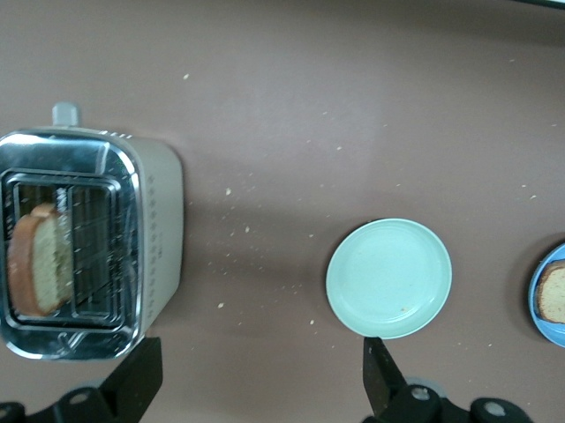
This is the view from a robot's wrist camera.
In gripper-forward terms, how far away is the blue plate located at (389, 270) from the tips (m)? The blue plate located at (389, 270): 0.383 m.
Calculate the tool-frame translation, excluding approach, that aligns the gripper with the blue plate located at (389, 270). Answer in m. The gripper should go 0.178 m right and 0.061 m down.
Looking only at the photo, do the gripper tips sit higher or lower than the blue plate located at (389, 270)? In the photo, the gripper tips appear lower than the blue plate located at (389, 270).
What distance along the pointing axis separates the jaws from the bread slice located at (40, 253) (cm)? 15.3 cm forward.
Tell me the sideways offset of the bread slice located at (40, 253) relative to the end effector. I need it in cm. 21.9 cm left or so.
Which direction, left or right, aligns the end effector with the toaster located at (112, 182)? Easy: left.
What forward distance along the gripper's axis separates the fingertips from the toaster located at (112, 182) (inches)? Looks like 7.1 in.
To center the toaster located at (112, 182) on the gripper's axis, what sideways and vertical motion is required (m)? To center the toaster located at (112, 182) on the tool axis, the gripper moves 0.161 m left and 0.079 m up.
